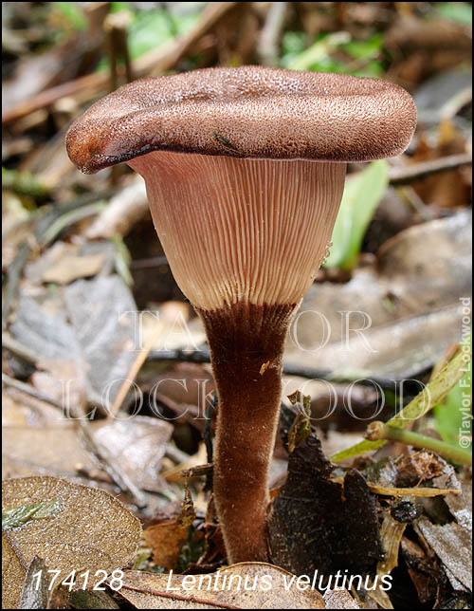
Q1. What's the distance to the mushroom from the camera position, in cm?
A1. 14.9 cm.

Q2. What's the depth of the fallen leaf at (322, 518) in this frame, in cm?
A2. 17.6 cm.

Q3. Less than 10 cm between the lens and the dry brown leaf at (223, 597)? (Y/N)
A3. N.

Q4. distance camera the dark brown stem at (246, 417)
(Unit: cm)
A4. 16.6 cm.

Q5. Could you check if the mushroom cap at (246, 117) is closer to the camera than 9 cm? (Y/N)
A5. N.

Q6. Guess how far the surface at (256, 505) is from the lens. (Unit: cm)
A6. 17.3 cm.

Q7. For this image, determine the depth of the surface at (184, 210). (Unit: cm)
A7. 14.9 cm.

Q8. What distance separates the surface at (227, 222) from the camera, in cm?
A8. 14.9 cm.

